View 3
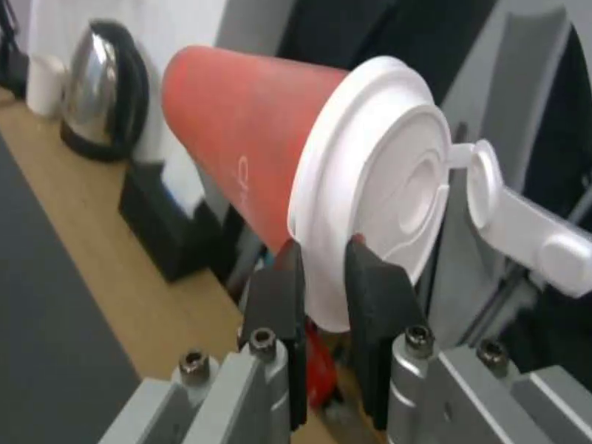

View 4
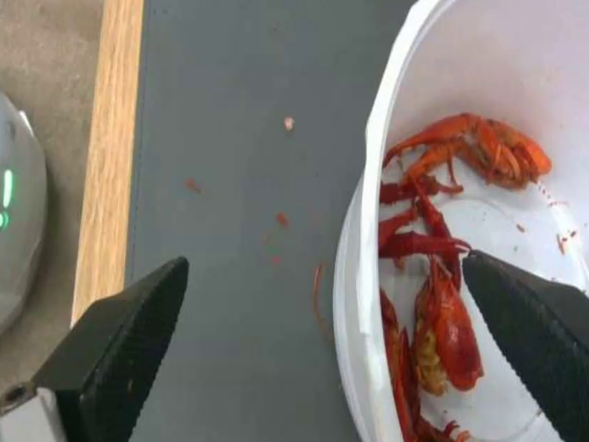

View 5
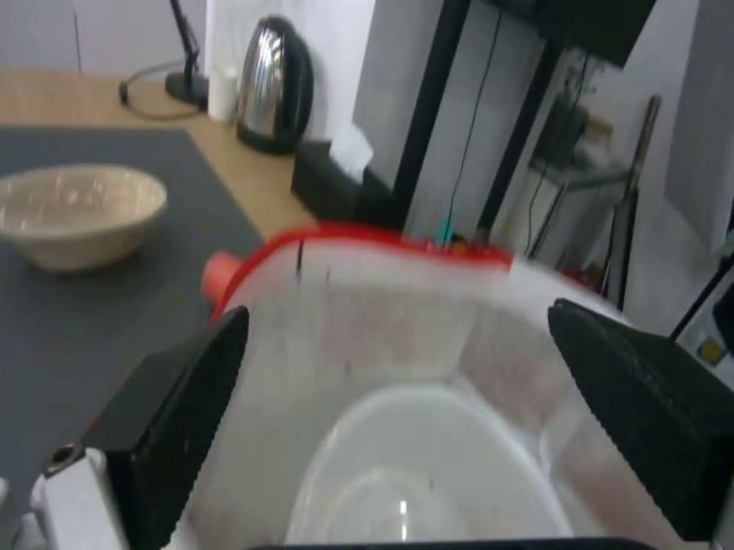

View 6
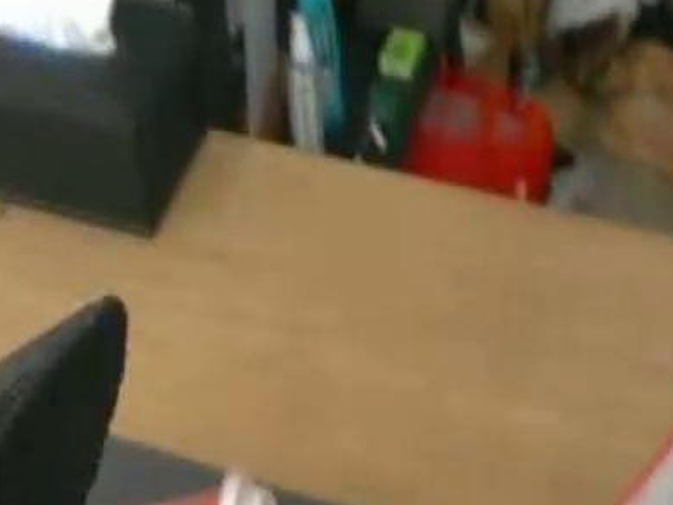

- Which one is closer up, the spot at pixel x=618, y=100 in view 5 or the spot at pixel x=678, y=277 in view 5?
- the spot at pixel x=618, y=100 in view 5
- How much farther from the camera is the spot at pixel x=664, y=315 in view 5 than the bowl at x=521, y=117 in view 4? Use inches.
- 91.9 inches
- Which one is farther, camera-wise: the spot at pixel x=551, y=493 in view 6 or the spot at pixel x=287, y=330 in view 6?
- the spot at pixel x=287, y=330 in view 6
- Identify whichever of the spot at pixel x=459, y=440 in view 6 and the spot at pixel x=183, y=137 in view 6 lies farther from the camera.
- the spot at pixel x=183, y=137 in view 6
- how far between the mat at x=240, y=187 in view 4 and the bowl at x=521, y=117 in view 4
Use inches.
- 6.9 inches
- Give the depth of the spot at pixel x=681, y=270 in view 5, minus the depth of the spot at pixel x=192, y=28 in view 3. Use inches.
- 65.7 inches
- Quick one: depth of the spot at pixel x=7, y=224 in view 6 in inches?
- 27.8 inches
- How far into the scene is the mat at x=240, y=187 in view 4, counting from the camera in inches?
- 7.7 inches
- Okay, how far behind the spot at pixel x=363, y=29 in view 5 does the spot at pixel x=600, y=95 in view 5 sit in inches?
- 50.9 inches
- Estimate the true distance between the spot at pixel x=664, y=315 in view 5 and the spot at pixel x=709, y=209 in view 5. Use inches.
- 66.6 inches
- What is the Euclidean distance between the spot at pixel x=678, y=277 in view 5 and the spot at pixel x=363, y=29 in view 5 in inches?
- 105.7 inches
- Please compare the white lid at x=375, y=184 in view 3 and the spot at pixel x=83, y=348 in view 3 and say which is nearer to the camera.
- the white lid at x=375, y=184 in view 3
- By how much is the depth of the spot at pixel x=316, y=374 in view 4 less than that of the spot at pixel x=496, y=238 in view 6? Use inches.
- 19.4 inches
